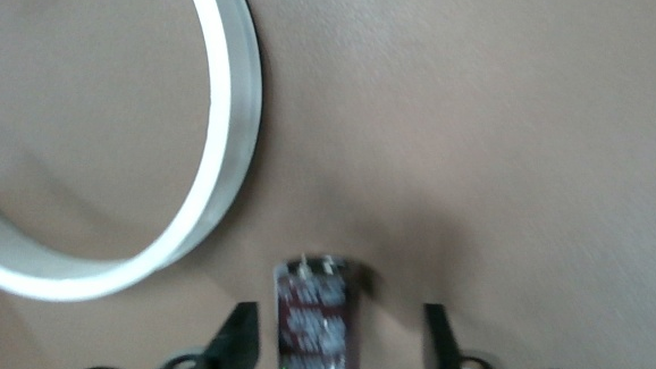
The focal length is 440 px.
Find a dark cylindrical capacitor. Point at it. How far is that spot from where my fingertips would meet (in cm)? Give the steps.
Where the fingertips would meet: pixel (339, 339), depth ≈ 16.4 cm
Dark cylindrical capacitor: pixel (319, 292), depth ≈ 14.2 cm
Ahead = object depth − fingertip depth = 14.2 − 16.4 = -2.2 cm
Right of the fingertips ≈ -0.5 cm
Down from the fingertips ≈ -2.4 cm
Distance = √(ahead² + right² + down²) = √((-2.2)² + (-0.5)² + (-2.4)²) = 3.3 cm
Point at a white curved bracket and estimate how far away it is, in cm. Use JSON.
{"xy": [34, 270], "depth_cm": 17.8}
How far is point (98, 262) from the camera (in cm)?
19.1
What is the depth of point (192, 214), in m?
0.150
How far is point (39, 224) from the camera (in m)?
0.196
